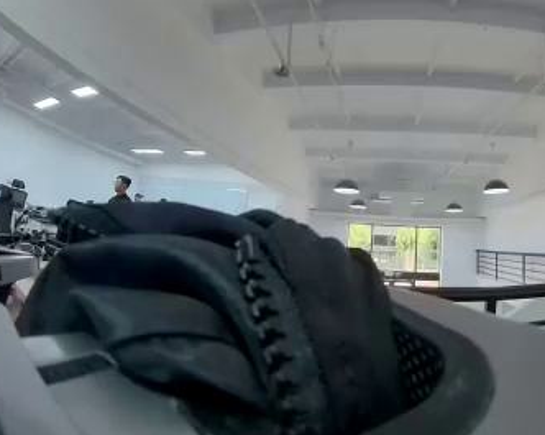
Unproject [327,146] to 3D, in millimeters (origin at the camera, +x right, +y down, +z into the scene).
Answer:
(1400, -1830, 6221)

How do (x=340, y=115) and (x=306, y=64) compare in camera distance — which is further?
(x=340, y=115)

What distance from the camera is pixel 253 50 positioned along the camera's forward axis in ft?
10.303

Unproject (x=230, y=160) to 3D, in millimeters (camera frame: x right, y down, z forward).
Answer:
(-654, -851, 3806)

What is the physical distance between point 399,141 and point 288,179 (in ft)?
9.275

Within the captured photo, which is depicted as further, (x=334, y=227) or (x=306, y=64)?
(x=334, y=227)

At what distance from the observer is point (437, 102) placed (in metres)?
3.386

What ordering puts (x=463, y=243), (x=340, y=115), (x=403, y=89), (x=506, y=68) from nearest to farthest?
(x=506, y=68), (x=403, y=89), (x=340, y=115), (x=463, y=243)

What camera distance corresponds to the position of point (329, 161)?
664.9cm

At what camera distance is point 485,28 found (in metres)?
1.443

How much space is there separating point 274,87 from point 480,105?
377.6 cm

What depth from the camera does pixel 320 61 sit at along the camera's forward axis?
3157 millimetres

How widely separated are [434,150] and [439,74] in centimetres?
272.0

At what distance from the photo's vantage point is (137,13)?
181.4 cm

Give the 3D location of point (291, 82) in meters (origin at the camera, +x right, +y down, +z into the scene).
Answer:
(0.230, -2.210, 3.749)

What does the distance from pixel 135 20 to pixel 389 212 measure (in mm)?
6959

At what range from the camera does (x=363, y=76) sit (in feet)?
10.554

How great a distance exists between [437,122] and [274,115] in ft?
11.006

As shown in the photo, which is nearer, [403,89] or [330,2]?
[330,2]

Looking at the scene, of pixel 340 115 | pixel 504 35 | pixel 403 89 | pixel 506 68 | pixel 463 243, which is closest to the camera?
pixel 504 35

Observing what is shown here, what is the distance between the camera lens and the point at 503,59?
76.51 inches

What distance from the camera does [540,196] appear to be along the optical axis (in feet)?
10.488

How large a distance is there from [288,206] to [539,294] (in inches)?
243.00
